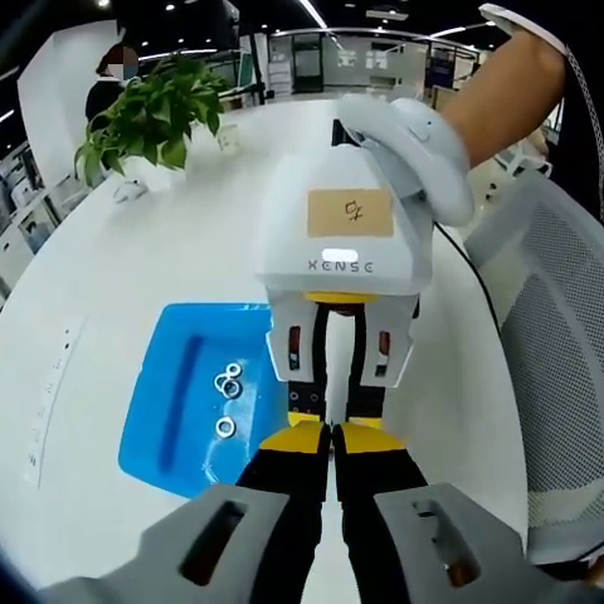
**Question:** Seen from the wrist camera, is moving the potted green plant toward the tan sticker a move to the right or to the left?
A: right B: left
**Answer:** A

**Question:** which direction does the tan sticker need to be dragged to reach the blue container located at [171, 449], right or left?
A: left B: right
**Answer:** A

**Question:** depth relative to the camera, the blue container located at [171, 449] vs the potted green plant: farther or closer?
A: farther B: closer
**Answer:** B

